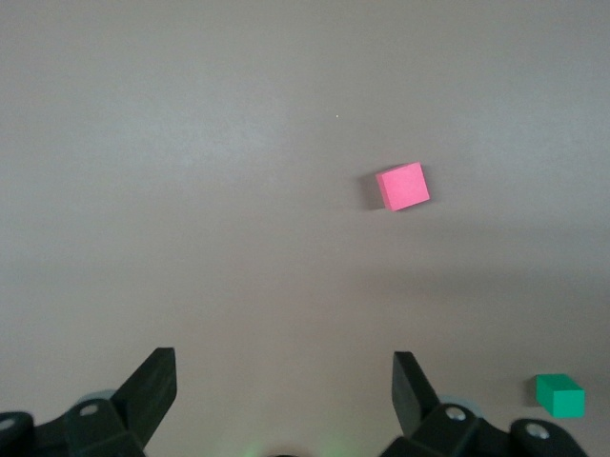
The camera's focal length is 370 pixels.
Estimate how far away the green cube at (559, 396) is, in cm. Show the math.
Real size ≈ 7.2 cm
Endpoints: (558, 373), (561, 418)
Size in pixels = √((561 - 558)² + (418 - 373)²) = 45 px
Distance = focal length · real size / size in pixels = 370 · 7.2 / 45 = 59.2 cm
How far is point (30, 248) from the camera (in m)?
0.656
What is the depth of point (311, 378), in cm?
67.1
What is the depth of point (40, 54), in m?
0.605
